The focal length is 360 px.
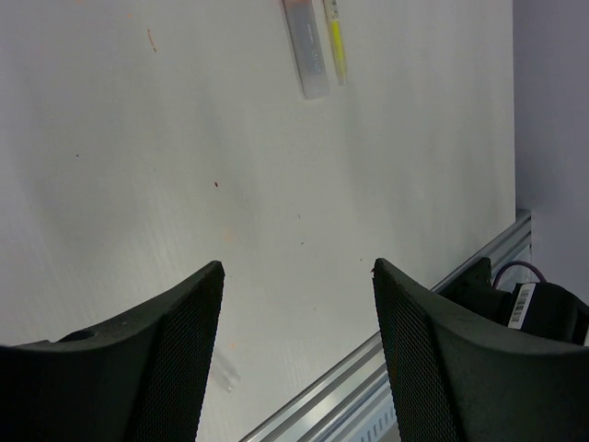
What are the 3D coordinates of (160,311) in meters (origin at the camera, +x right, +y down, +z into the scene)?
(-0.036, 0.023, 0.092)

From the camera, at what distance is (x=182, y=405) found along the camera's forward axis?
0.322 ft

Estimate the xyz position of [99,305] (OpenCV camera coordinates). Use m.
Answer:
(-0.120, 0.050, 0.215)

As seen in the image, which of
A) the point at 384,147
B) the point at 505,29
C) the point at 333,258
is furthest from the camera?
the point at 505,29

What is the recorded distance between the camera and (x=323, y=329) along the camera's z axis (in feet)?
1.129

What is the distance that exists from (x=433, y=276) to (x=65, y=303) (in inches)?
16.21

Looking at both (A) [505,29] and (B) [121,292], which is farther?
(A) [505,29]

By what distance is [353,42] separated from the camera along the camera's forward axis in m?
0.334

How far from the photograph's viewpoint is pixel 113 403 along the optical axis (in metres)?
0.063

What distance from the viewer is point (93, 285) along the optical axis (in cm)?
21.2

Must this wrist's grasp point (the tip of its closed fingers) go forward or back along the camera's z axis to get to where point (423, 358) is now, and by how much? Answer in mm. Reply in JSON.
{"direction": "back", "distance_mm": 61}

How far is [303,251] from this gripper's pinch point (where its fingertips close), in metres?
0.169

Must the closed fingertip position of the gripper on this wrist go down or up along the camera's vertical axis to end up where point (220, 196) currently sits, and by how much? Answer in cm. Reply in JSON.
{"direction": "up", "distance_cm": 3.7}

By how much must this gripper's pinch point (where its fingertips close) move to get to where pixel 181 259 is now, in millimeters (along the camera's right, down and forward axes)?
(-79, 6, 97)

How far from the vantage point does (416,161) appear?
42.0 centimetres

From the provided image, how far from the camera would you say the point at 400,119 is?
391 millimetres

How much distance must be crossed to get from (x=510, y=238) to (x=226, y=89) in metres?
0.581

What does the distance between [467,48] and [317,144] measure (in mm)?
305

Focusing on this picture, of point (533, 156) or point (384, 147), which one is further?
point (533, 156)

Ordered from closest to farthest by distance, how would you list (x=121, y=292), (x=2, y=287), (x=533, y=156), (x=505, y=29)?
(x=2, y=287)
(x=121, y=292)
(x=505, y=29)
(x=533, y=156)

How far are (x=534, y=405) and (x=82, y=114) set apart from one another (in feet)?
0.761

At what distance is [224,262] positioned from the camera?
0.268 meters

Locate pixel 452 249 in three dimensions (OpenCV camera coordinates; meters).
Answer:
(0.211, 0.037, 0.498)

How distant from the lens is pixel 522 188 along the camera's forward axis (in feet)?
2.246

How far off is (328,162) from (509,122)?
0.425 m

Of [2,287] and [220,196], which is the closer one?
[2,287]

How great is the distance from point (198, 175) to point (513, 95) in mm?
569
